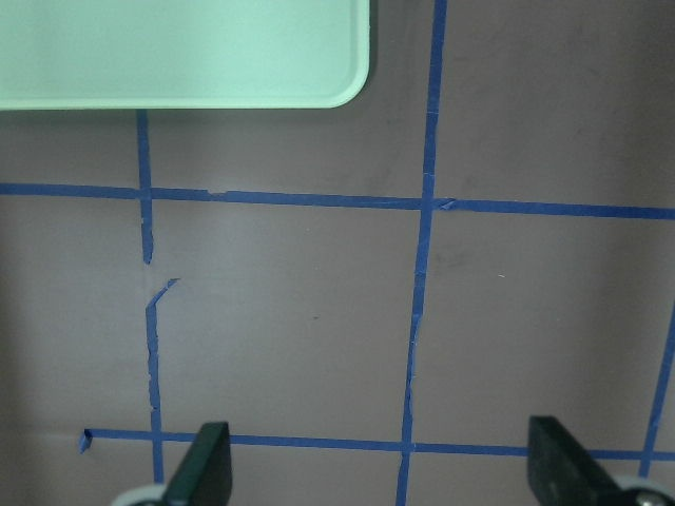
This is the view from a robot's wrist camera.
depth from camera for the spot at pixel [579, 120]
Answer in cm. 40
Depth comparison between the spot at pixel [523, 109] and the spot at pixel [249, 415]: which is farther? spot at pixel [249, 415]
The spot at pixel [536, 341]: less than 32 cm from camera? No.
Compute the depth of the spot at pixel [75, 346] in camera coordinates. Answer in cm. 45
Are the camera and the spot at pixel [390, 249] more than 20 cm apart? Yes.
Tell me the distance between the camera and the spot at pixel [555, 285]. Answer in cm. 44
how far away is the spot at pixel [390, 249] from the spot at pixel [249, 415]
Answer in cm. 21
